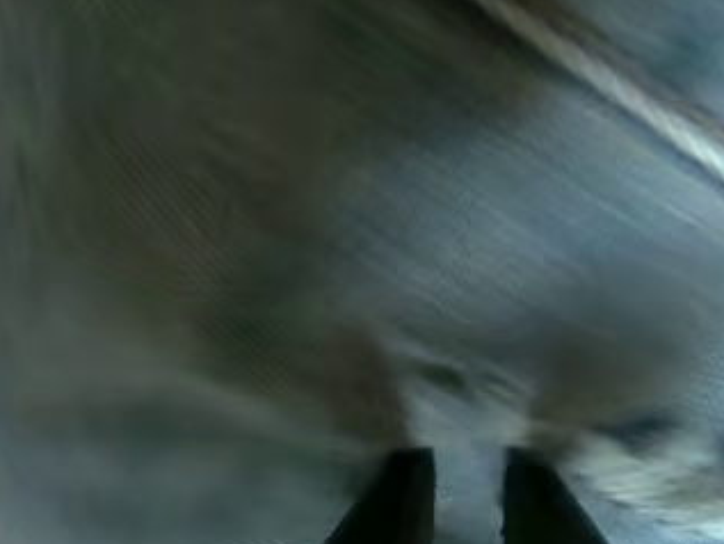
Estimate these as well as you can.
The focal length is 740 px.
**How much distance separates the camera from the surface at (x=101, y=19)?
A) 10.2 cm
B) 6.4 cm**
A) 10.2 cm

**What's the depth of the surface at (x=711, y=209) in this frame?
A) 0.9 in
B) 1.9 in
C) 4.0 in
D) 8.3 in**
C) 4.0 in

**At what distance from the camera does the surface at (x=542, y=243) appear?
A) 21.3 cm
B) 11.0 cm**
B) 11.0 cm

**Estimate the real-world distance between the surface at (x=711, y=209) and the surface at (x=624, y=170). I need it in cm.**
1.5 cm

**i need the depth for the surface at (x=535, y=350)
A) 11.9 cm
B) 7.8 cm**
A) 11.9 cm

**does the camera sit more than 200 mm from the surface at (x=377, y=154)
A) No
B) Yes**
A) No

